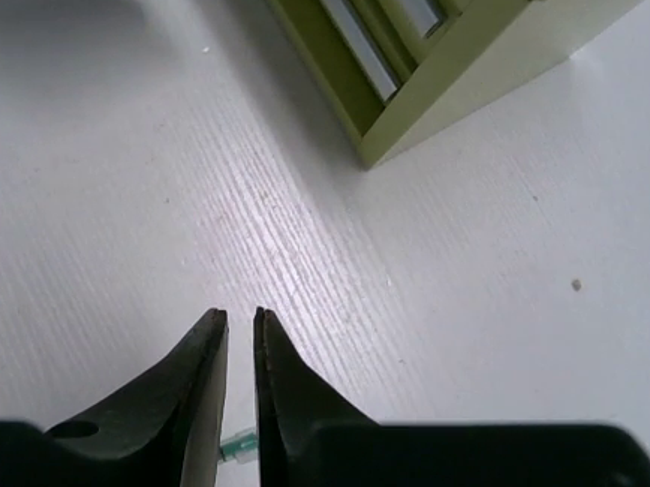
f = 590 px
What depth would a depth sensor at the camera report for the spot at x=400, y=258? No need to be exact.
335 millimetres
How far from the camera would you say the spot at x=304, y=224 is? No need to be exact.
327 millimetres
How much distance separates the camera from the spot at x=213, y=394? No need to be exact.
118 millimetres
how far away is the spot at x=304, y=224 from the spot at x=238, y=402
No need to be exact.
103 millimetres
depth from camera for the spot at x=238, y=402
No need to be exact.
305 millimetres
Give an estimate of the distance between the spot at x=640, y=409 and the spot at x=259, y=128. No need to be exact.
270 millimetres
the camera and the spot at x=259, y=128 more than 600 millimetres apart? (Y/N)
N
